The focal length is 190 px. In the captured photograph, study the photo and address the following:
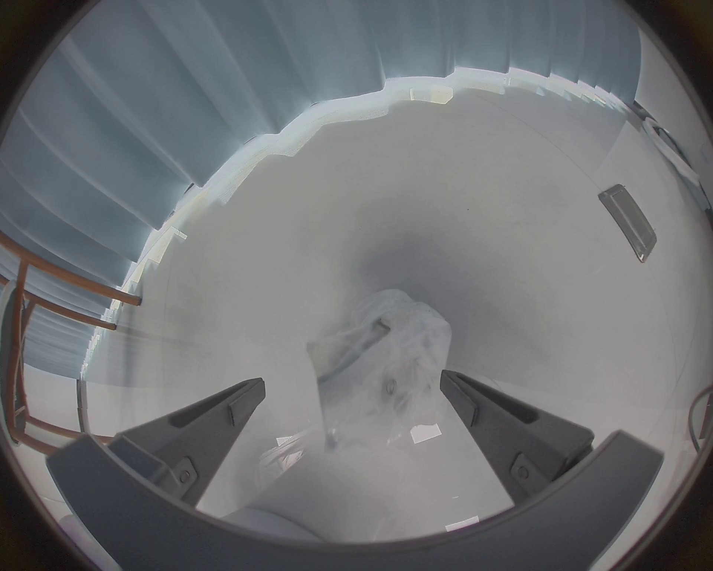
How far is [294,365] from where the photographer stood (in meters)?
0.180

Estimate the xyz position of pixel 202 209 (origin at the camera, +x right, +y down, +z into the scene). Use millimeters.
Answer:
(-369, -182, 367)

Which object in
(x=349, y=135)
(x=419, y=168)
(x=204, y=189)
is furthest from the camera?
(x=204, y=189)

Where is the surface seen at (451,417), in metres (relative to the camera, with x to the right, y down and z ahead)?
(0.079, 0.108, 0.127)

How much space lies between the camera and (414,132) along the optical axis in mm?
255

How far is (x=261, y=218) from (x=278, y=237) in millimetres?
65

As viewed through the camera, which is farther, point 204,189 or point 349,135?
point 204,189

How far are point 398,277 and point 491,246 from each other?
0.331ft

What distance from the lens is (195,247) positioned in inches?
12.45

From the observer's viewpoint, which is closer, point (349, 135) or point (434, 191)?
point (434, 191)

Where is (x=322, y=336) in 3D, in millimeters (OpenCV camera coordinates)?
(-33, 49, 183)

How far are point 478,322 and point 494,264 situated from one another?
0.059 meters

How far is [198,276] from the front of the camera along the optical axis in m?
0.280

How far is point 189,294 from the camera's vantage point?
0.272 m

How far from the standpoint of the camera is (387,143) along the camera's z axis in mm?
259

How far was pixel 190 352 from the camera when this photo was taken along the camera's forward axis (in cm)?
22.9

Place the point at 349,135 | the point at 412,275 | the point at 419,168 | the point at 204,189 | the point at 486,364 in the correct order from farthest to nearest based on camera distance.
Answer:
the point at 204,189, the point at 349,135, the point at 419,168, the point at 412,275, the point at 486,364

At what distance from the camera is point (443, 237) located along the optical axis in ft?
0.600

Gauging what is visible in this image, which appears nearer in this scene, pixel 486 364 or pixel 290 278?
pixel 486 364

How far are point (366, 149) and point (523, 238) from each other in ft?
0.836

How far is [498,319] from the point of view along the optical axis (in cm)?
14.2

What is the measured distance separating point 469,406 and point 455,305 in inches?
4.18

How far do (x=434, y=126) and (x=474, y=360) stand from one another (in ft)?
1.143
